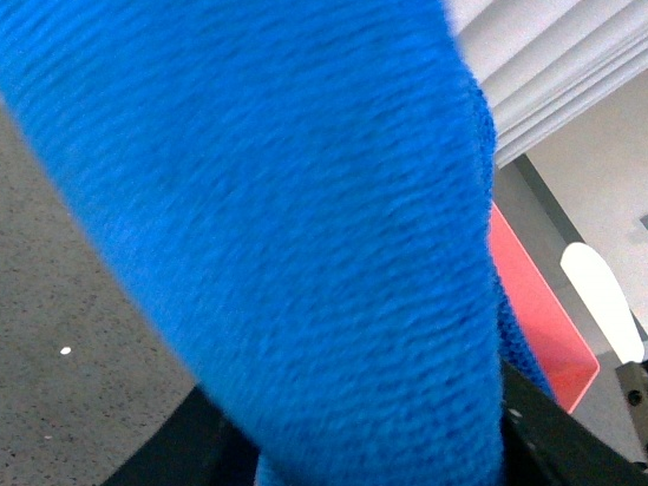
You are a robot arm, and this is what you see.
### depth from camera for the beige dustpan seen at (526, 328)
No beige dustpan visible

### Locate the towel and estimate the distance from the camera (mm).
(280, 205), 60 millimetres

